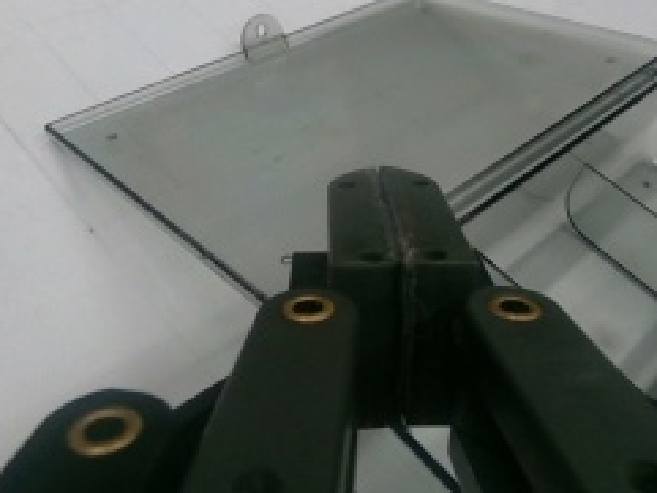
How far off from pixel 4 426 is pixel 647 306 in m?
0.189

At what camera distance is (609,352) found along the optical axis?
0.176 meters

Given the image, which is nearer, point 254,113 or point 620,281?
point 620,281

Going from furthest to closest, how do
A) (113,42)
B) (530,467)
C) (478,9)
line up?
(478,9), (113,42), (530,467)

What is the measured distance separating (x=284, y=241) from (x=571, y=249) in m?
0.098

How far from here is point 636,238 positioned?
0.687 feet

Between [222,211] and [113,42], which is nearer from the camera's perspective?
[222,211]

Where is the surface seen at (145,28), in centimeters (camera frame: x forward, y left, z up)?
(24.1, 7.3, 8.7)

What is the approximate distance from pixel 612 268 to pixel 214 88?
0.157 metres

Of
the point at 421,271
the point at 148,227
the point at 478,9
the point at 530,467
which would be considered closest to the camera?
the point at 530,467

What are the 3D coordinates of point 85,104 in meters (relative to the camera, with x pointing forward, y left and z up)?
(0.209, 0.084, 0.049)

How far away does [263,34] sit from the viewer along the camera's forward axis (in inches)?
9.92

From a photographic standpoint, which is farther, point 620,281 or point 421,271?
point 620,281

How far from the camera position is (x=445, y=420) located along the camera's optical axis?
0.286 feet

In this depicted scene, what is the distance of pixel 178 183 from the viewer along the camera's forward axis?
0.636ft

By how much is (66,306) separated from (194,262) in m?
0.036

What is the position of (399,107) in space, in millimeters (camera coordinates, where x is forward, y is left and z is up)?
(236, -28, 55)

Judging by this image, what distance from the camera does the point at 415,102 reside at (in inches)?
9.41

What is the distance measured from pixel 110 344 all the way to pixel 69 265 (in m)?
0.029

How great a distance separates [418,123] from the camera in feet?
0.759

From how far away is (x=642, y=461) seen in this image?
0.052 metres

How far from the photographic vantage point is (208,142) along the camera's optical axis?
0.207 meters

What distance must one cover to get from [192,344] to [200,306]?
12mm
